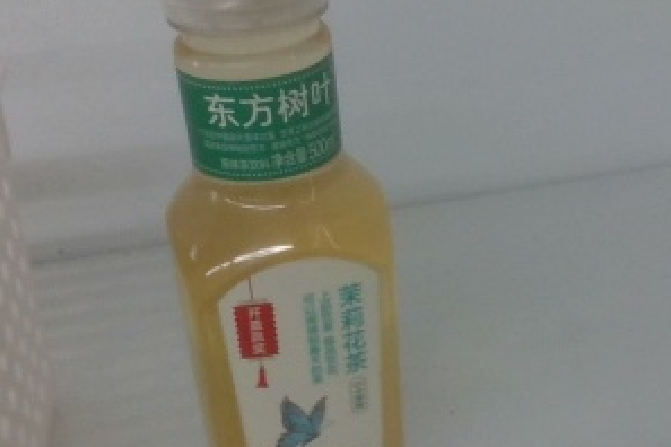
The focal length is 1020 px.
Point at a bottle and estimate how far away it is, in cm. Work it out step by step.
Position in the image: (279, 217)
Edge pixels: (176, 270), (389, 230)
Size in pixels = √((389 − 176)² + (270 − 230)²) = 217 px
True size ≈ 5.8 cm
Depth = focal length × true size ÷ size in pixels = 1020 × 5.8 ÷ 217 = 27.3 cm
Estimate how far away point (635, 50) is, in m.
0.54
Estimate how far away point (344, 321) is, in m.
0.28
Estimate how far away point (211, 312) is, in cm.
27.2
